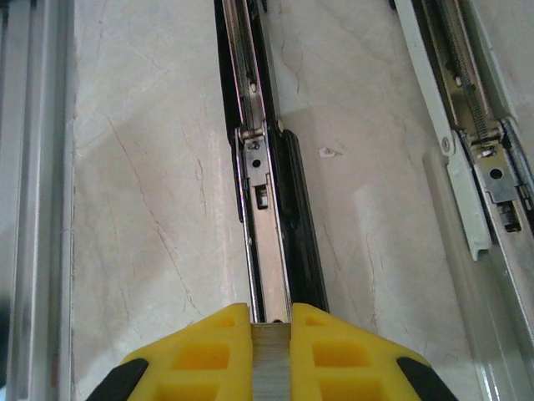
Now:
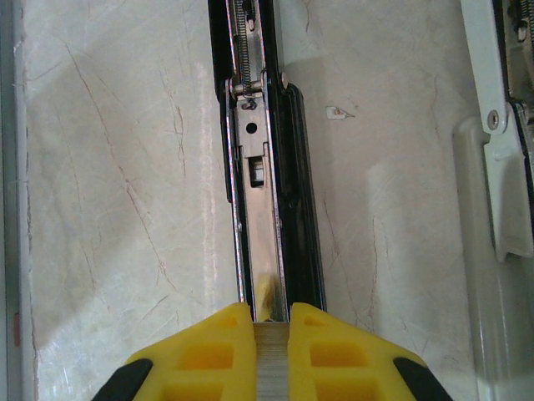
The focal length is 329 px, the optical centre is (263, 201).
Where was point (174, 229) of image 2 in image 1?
[198, 260]
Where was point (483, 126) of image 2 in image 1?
[442, 151]
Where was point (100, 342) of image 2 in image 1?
hidden
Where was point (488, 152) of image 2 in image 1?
[450, 171]
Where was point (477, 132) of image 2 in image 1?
[440, 156]
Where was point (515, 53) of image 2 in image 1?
[456, 95]
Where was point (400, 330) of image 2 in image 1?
[401, 334]
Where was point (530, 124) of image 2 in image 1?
[473, 145]
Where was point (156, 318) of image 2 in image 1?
hidden
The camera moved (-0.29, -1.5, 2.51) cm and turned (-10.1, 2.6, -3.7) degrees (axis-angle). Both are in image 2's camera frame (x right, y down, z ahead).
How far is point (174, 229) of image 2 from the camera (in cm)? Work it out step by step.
In image 1: (198, 260)
Lens distortion: small
Without the rotation = (198, 260) rotated by (10.1, -2.6, 3.7) degrees = (182, 197)
Shift in y = 197 - 229 = -32 px
Pixels from centre = 197 - 201 = -4 px
Depth = (focal length * move down - pixels from centre * move ahead) / shift = (329 * (-1.5) - (-4) * 2.51) / (-32) = (-493.5 - (-10.04)) / (-32) = -483.46 / (-32) = 15.1 cm
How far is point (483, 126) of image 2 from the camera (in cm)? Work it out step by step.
In image 1: (442, 151)
Lens distortion: small
Without the rotation = (442, 151) rotated by (10.1, -2.6, 3.7) degrees = (435, 103)
Shift in x = 435 - 483 = -48 px
Pixels from centre = 435 - 263 = 172 px
Depth = (focal length * move right - pixels from centre * move ahead) / shift = (329 * (-0.29) - 172 * 2.51) / (-48) = (-95.41 - 431.72) / (-48) = -527.13 / (-48) = 11.0 cm
